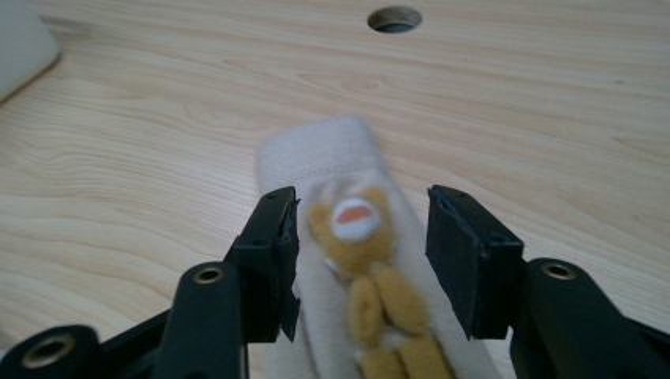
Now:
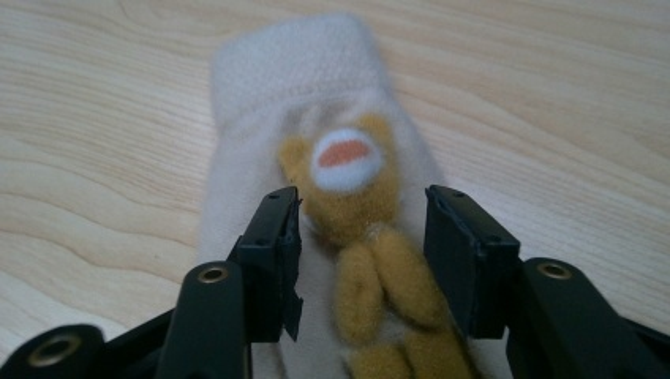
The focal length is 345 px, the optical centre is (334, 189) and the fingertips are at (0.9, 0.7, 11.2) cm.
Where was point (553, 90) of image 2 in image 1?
[506, 166]
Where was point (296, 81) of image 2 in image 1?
[318, 165]
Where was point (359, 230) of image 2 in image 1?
[364, 267]
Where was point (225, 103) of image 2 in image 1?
[267, 181]
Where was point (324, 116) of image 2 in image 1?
[339, 189]
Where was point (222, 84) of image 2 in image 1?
[265, 167]
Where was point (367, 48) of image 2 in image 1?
[368, 140]
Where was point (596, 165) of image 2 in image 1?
[538, 220]
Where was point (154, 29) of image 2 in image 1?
[210, 125]
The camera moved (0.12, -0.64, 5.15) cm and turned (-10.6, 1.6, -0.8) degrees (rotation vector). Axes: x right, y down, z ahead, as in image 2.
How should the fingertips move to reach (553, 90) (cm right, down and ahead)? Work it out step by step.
Match in image 1: (506, 166)
Lens distortion: small
Corrected for the turn = (506, 166) rotated by (10.6, -1.6, 0.8) degrees = (500, 104)
Parallax in x = 500 − 553 = -53 px
Pixels from centre = 500 − 334 = 166 px
Depth = (focal length × move right − pixels from centre × move ahead) ÷ parallax = (345 × 0.12 − 166 × 5.15) ÷ (-53) = (41.4 − 854.9) ÷ (-53) = -813.5 ÷ (-53) = 15.3 cm
Right of the camera = (x − centre x) × depth ÷ focal length = (553 − 334) × 15.3 ÷ 345 = 9.7 cm
Down from the camera = (y − centre y) × depth ÷ focal length = (90 − 189) × 15.3 ÷ 345 = -4.4 cm
Offset = (right, down, depth) − fingertips = (9.7, -4.4, 15.3) − (0.9, 0.7, 11.2) = (8.8, -5.1, 4.1) cm
Between the fingers? no
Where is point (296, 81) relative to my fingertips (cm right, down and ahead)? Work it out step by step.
Match in image 1: (318, 165)
Lens distortion: small
Corrected for the turn = (318, 165) rotated by (10.6, -1.6, 0.8) degrees = (308, 99)
Parallax in y = 99 − 81 = 18 px
Pixels from centre = 99 − 189 = -90 px
Depth = (focal length × move down − pixels from centre × move ahead) ÷ parallax = (345 × (-0.64) − (-90) × 5.15) ÷ 18 = (-220.8 − (-463.5)) ÷ 18 = 242.7 ÷ 18 = 13.5 cm
Right of the camera = (x − centre x) × depth ÷ focal length = (296 − 334) × 13.5 ÷ 345 = -1.5 cm
Down from the camera = (y − centre y) × depth ÷ focal length = (81 − 189) × 13.5 ÷ 345 = -4.2 cm
Offset = (right, down, depth) − fingertips = (-1.5, -4.2, 13.5) − (0.9, 0.7, 11.2) = (-2.4, -4.9, 2.3) cm
Between the fingers? no
